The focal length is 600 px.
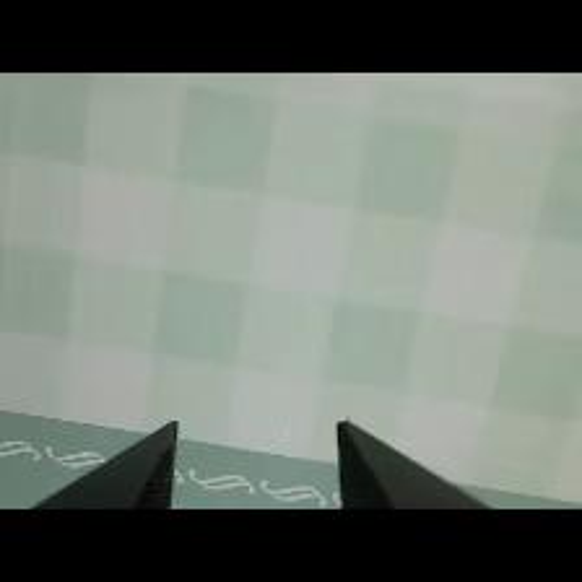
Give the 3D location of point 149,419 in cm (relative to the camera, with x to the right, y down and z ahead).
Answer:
(-5.1, 4.8, 29.6)

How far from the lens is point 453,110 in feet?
0.841

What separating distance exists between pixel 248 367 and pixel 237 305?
0.103ft

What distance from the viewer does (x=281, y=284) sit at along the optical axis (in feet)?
0.911

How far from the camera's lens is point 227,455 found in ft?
0.984

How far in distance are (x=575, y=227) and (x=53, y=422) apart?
0.263 meters

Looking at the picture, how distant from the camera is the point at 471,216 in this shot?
0.267 meters

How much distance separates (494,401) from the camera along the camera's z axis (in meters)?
0.289

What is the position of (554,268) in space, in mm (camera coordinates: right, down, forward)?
(138, -25, 272)

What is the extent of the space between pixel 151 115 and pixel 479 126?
0.466 feet

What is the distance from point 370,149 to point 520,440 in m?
0.160

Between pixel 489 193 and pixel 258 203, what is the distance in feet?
0.337

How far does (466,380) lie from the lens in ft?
0.941

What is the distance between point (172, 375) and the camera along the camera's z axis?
0.951 ft

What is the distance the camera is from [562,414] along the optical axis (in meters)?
0.289

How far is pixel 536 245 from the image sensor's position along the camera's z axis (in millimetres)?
270

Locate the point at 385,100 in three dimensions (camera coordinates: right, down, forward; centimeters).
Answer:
(5.7, -9.6, 25.5)

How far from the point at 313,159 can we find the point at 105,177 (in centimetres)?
9.3
